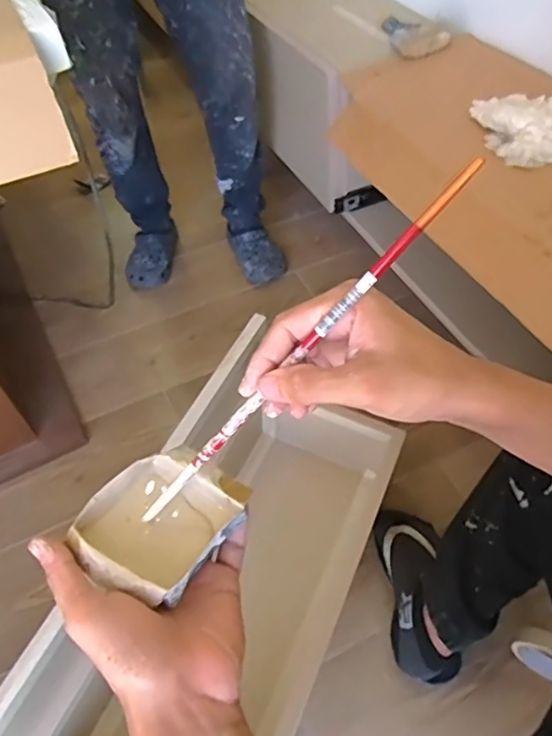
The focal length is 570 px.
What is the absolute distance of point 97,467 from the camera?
114.9 cm

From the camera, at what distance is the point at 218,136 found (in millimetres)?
1250

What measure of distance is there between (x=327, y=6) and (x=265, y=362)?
3.625ft

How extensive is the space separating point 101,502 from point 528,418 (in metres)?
0.274

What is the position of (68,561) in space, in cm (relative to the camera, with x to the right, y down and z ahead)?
(-12.6, 11.7, 36.1)

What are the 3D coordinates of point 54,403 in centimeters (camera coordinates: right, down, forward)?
(-43.1, 6.9, 115.1)

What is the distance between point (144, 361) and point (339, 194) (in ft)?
1.809

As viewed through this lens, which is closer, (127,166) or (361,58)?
(361,58)

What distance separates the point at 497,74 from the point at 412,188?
276 mm

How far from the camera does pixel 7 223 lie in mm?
1487

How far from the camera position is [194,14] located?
1.044m

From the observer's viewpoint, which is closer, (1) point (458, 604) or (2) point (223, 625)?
(2) point (223, 625)

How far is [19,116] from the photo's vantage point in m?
0.463

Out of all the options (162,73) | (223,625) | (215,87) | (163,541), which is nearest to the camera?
(223,625)

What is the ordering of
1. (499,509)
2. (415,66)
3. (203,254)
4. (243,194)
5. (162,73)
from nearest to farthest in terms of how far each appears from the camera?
(499,509)
(415,66)
(243,194)
(203,254)
(162,73)

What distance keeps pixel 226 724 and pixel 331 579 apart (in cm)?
60.3

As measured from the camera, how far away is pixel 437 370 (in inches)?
12.49

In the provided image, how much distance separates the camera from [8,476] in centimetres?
110.7

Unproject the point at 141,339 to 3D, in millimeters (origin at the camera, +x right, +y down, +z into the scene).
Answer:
(-294, -64, 1281)

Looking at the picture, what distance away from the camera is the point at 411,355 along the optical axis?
1.028 ft

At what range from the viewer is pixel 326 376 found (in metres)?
0.309

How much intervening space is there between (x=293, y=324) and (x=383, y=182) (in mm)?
603

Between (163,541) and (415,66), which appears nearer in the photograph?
(163,541)
